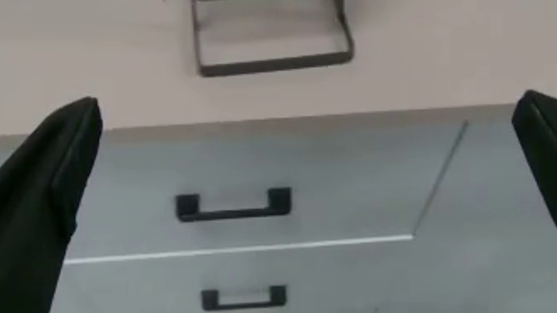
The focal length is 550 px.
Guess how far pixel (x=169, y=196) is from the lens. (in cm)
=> 43.3 cm
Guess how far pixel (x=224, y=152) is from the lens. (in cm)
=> 39.2 cm
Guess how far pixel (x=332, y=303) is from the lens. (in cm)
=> 64.8 cm
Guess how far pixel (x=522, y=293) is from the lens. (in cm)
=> 67.4 cm
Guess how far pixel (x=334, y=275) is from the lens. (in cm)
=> 58.2 cm
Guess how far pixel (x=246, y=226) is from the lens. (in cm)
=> 48.3 cm
